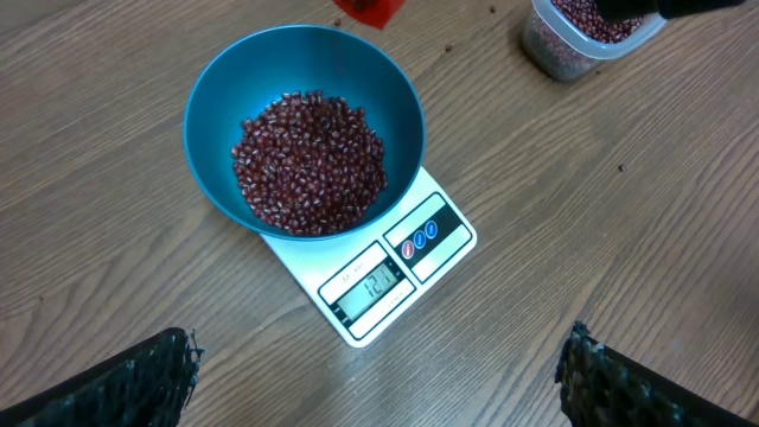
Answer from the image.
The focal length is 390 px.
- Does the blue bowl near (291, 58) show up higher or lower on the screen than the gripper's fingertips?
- higher
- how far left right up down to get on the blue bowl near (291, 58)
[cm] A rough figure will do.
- left 7 centimeters, then up 5 centimeters
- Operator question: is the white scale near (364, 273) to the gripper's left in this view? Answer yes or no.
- yes
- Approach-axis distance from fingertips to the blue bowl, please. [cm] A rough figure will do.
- 27 centimeters
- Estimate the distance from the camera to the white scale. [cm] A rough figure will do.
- 33 centimeters
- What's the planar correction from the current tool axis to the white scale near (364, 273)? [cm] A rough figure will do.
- left 1 centimeter, then down 12 centimeters
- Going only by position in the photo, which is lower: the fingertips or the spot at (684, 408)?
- the spot at (684, 408)
